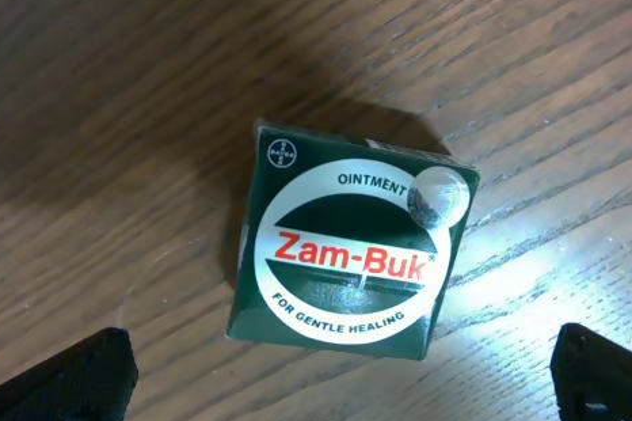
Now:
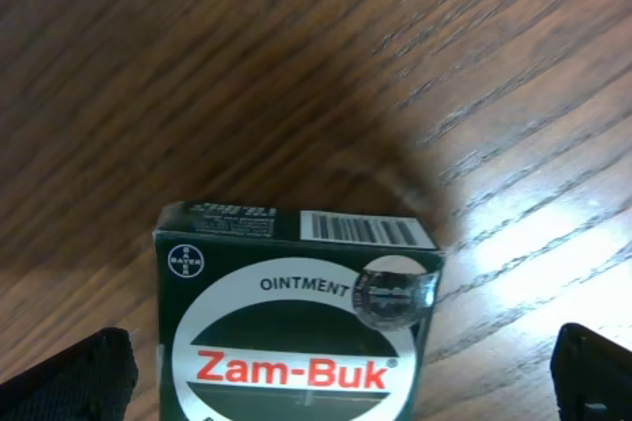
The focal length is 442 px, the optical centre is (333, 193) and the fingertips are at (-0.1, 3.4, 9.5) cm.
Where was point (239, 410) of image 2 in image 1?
[304, 289]
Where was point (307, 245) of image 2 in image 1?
[377, 150]
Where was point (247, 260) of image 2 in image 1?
[331, 157]
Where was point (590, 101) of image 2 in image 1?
[591, 75]
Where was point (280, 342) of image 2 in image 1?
[346, 231]
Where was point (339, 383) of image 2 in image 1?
[388, 272]
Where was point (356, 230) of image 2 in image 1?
[409, 151]
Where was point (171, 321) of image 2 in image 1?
[260, 205]
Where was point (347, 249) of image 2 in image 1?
[408, 157]
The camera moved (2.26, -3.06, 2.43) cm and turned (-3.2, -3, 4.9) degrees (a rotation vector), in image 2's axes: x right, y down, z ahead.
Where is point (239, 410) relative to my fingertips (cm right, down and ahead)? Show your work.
Same point in image 1: (304, 289)
Lens distortion: small
With the camera's turn undone = (304, 289) rotated by (3.2, 3, -4.9) degrees = (334, 264)
Disparity in y = 264 - 410 = -146 px
Pixels from centre = 264 - 193 = 71 px
Depth = (focal length * move down - pixels from centre * move ahead) / disparity = (442 * (-3.06) - 71 * 2.43) / (-146) = (-1352.52 - 172.53) / (-146) = -1525.05 / (-146) = 10.4 cm
Right of the camera = (x - centre x) * depth / focal length = (239 - 333) * 10.4 / 442 = -2.2 cm
Down from the camera = (y - centre y) * depth / focal length = (410 - 193) * 10.4 / 442 = 5.1 cm
From the fingertips = (right, down, depth) - fingertips = (-2.2, 5.1, 10.4) - (-0.1, 3.4, 9.5) = (-2.1, 1.7, 0.9) cm
Between the fingers? no
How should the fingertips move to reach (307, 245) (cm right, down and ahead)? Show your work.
Same point in image 1: (377, 150)
Lens distortion: small
With the camera's turn undone = (377, 150) rotated by (3.2, 3, -4.9) degrees = (396, 120)
Disparity in y = 120 - 245 = -125 px
Pixels from centre = 120 - 193 = -73 px
Depth = (focal length * move down - pixels from centre * move ahead) / disparity = (442 * (-3.06) - (-73) * 2.43) / (-125) = (-1352.52 - (-177.39)) / (-125) = -1175.13 / (-125) = 9.4 cm
Right of the camera = (x - centre x) * depth / focal length = (307 - 333) * 9.4 / 442 = -0.6 cm
Down from the camera = (y - centre y) * depth / focal length = (245 - 193) * 9.4 / 442 = 1.1 cm
From the fingertips = (right, down, depth) - fingertips = (-0.6, 1.1, 9.4) - (-0.1, 3.4, 9.5) = (-0.5, -2.3, -0.1) cm
Between the fingers? no
